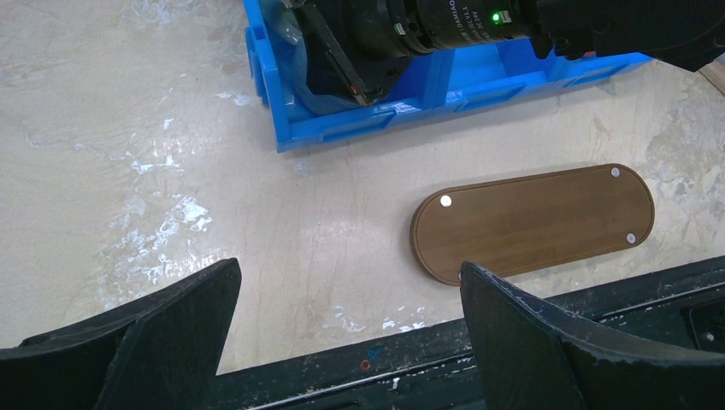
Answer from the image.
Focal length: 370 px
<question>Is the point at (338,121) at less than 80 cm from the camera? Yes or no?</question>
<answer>yes</answer>
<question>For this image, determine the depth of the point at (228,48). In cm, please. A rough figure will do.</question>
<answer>38 cm</answer>
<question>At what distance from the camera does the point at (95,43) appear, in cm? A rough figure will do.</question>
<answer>35 cm</answer>
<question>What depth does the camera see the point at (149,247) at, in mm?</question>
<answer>331 mm</answer>
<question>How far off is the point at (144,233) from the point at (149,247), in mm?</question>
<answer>13 mm</answer>
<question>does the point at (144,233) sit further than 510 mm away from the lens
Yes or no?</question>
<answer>no</answer>
